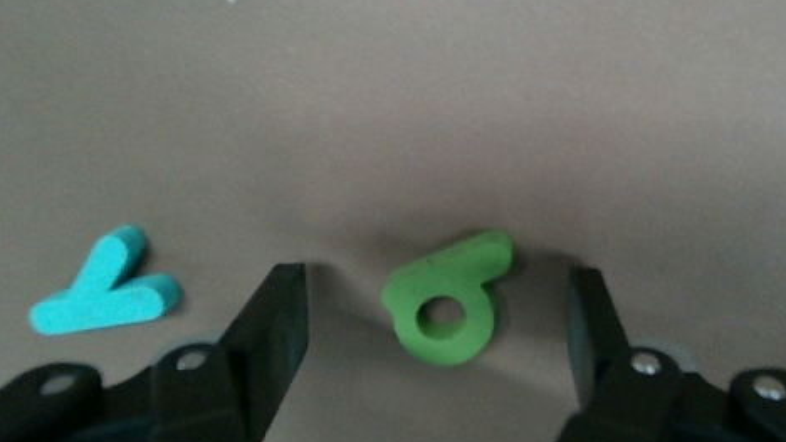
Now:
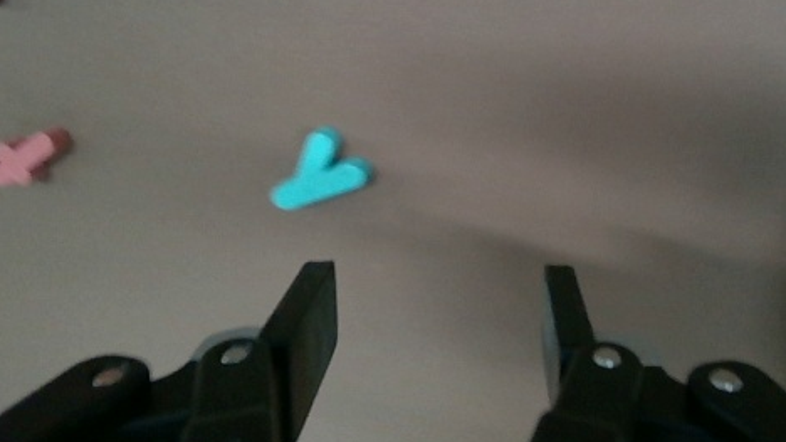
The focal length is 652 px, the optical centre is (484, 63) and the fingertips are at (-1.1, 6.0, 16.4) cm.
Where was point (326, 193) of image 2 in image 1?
[106, 319]
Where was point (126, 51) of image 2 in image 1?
out of view
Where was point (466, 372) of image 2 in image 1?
out of view
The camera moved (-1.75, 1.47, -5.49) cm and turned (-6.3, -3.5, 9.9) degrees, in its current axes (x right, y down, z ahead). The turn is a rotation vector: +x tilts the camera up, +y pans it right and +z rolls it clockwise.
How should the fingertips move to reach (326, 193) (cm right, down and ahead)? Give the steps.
Same point in image 1: (106, 319)
Lens distortion: small
With the camera's turn undone = (106, 319) rotated by (6.3, 3.5, -9.9) degrees = (211, 286)
Disparity in x = 211 - 326 = -115 px
Pixels from centre = 211 - 484 = -273 px
Depth = (focal length × move right - pixels from centre × move ahead) / disparity = (652 × (-1.75) - (-273) × (-5.49)) / (-115) = (-1141 - 1498.77) / (-115) = -2639.77 / (-115) = 23.0 cm
Right of the camera = (x - centre x) × depth / focal length = (326 - 484) × 23.0 / 652 = -5.6 cm
Down from the camera = (y - centre y) × depth / focal length = (193 - 63) × 23.0 / 652 = 4.6 cm
Offset = (right, down, depth) - fingertips = (-5.6, 4.6, 23.0) - (-1.1, 6.0, 16.4) = (-4.5, -1.4, 6.6) cm
Between the fingers? no
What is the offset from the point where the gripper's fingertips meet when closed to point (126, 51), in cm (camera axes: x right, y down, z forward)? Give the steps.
Same point in image 1: out of view, so can't triangulate
Estimated depth ≈ 23.5 cm
Right of the camera = (x - centre x) × depth / focal length = (126 - 484) × 23.5 / 652 = -12.9 cm
Down from the camera = (y - centre y) × depth / focal length = (51 - 63) × 23.5 / 652 = -0.4 cm
Offset = (right, down, depth) - fingertips = (-12.9, -0.4, 23.5) - (-1.1, 6.0, 16.4) = (-11.8, -6.4, 7.1) cm
Between the fingers? no
